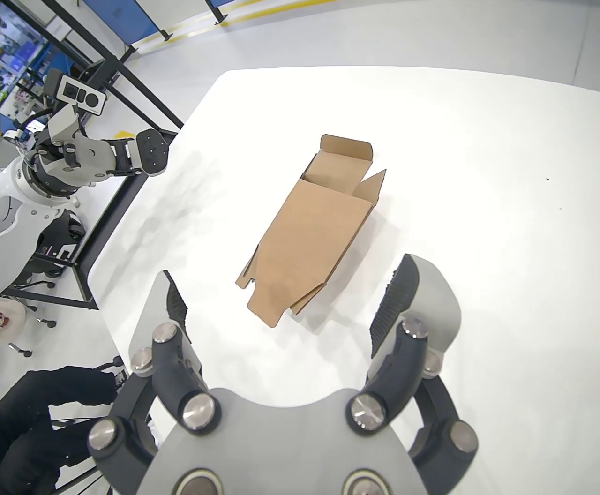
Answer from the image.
From the lens, pixel (264,392) is about 242 mm away.
Looking at pixel (102,308) and pixel (213,71), the camera sits closer to pixel (102,308).
The distance from the camera to pixel (102,70) is 571 mm.
